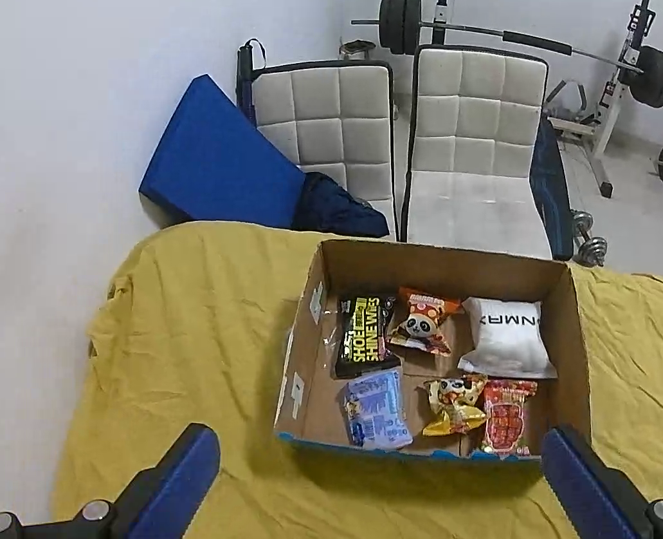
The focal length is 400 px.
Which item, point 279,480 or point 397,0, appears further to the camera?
point 397,0

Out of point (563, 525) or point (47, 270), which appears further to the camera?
point (47, 270)

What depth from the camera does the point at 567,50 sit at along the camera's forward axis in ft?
4.778

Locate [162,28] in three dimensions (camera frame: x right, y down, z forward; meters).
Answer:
(-0.359, -0.497, 0.647)

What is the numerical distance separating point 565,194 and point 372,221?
107.6 centimetres

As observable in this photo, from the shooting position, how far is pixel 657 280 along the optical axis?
60.5 cm

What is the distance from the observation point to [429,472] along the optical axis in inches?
16.22

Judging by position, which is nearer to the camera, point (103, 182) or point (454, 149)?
point (103, 182)

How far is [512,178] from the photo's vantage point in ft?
4.150

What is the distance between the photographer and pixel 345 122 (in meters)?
1.101

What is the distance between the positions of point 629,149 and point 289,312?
105.66 inches

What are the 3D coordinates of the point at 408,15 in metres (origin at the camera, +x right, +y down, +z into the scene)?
(0.326, -1.246, 1.604)

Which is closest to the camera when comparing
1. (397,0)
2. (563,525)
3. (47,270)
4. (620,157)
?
(563,525)

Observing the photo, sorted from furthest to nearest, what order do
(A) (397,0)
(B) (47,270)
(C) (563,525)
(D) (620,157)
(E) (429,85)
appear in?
1. (D) (620,157)
2. (A) (397,0)
3. (E) (429,85)
4. (B) (47,270)
5. (C) (563,525)

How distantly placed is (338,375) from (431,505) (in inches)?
8.08

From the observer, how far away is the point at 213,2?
2.567ft

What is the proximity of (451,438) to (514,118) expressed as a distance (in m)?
1.079

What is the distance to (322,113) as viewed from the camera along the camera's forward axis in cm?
108.7

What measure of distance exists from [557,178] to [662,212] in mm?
834

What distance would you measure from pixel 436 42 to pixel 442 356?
74.29 inches

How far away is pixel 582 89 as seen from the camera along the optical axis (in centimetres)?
184.1

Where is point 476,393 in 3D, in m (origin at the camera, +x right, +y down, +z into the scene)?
(0.178, 0.151, 0.446)

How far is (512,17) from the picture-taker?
1674 millimetres
